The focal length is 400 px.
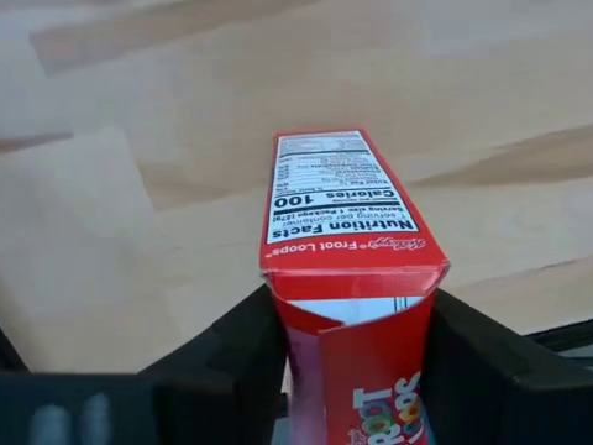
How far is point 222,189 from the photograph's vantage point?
0.666 ft

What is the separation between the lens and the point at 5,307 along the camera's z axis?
223 mm

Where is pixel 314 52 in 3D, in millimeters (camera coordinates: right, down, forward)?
(8, -76, 180)

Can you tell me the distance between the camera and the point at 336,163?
13.6 centimetres

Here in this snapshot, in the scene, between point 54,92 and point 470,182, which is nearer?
point 54,92

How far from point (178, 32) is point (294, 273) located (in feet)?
0.457

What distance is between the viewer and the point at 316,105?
0.189 meters

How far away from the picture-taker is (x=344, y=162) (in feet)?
0.446

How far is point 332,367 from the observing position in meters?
0.083

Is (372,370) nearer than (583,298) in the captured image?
Yes

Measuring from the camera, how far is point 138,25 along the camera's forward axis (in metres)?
0.171

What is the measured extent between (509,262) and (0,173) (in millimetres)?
274

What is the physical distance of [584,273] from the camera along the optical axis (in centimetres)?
23.9

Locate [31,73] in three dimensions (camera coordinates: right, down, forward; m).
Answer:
(-0.114, -0.064, 0.176)

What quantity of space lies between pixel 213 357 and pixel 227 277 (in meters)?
0.164

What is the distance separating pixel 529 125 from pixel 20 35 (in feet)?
0.779

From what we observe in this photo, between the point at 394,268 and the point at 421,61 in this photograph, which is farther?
the point at 421,61
